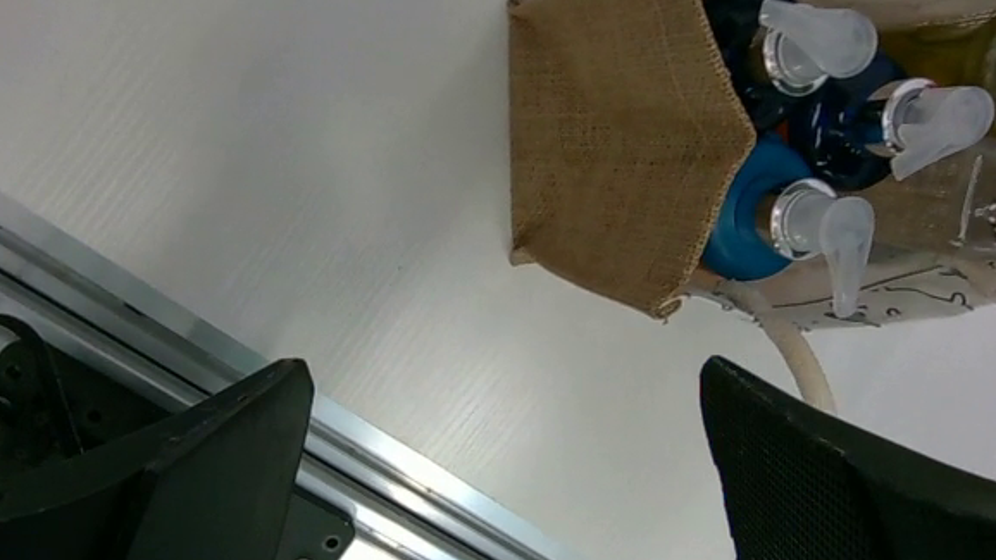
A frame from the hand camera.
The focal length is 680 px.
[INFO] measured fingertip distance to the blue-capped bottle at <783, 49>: 5.7 inches
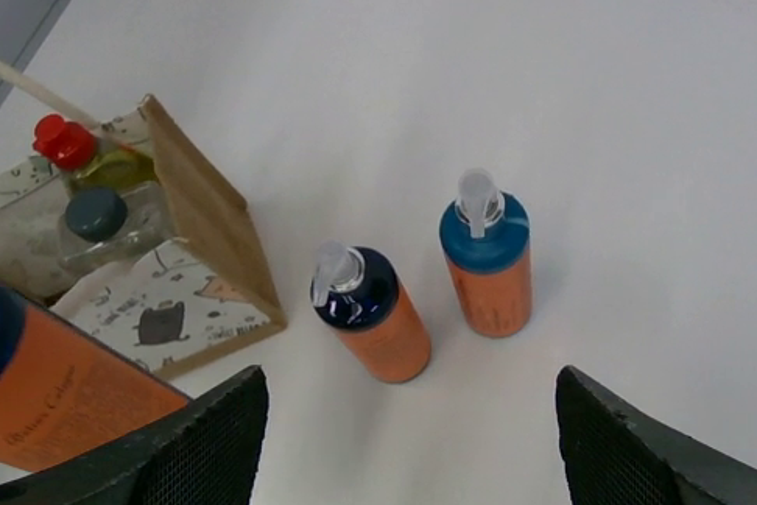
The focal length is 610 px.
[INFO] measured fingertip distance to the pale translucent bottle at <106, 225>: 11.9 inches
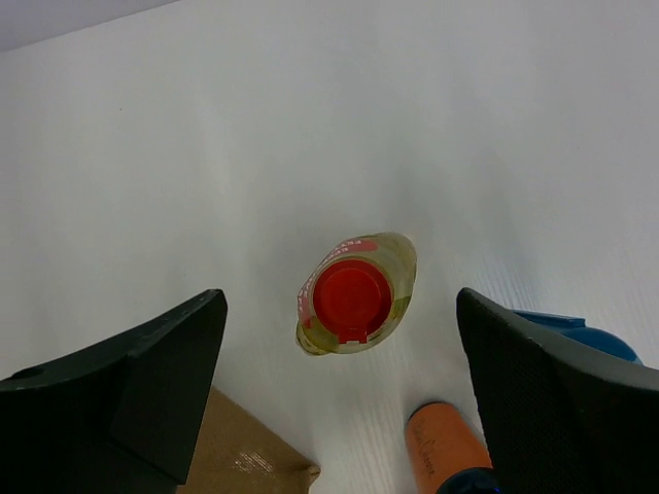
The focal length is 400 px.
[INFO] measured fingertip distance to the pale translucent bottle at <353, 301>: 0.5 inches
